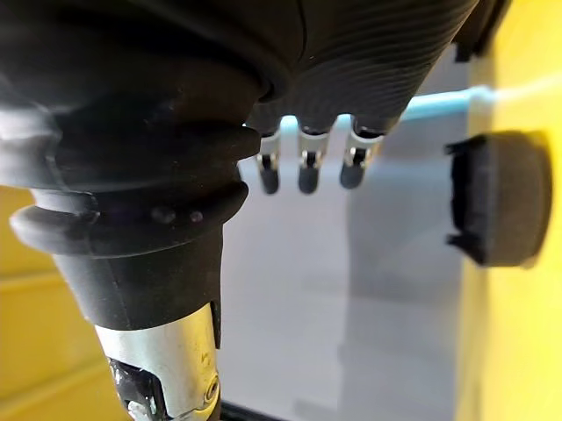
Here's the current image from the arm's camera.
In this photo, of pixel column 258, row 93 and pixel column 551, row 356, the one closer to the camera is pixel column 258, row 93.
As far as I can tell, pixel column 330, row 39 is 0.065 m from the camera.
The vector from pixel column 330, row 39 to pixel column 258, row 93 has a length of 0.022 m.
The depth of pixel column 151, row 203 is 0.059 m.
